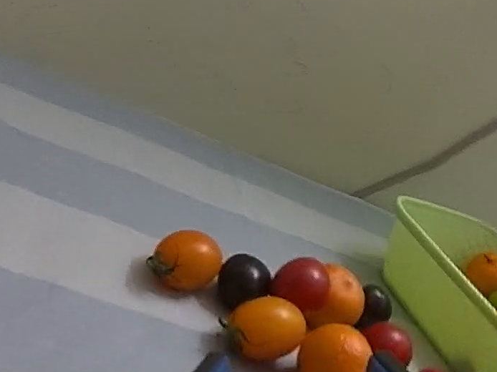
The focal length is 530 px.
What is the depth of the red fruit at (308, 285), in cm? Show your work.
Real size ≈ 2.6 cm
Edge pixels: (279, 269), (327, 295)
Size in pixels = √((327 - 279)² + (295 - 269)²) = 55 px
Distance = focal length × real size / size in pixels = 530 × 2.6 / 55 = 25.1 cm
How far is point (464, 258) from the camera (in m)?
0.46
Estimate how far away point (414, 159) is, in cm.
51.3
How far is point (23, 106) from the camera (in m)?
0.30
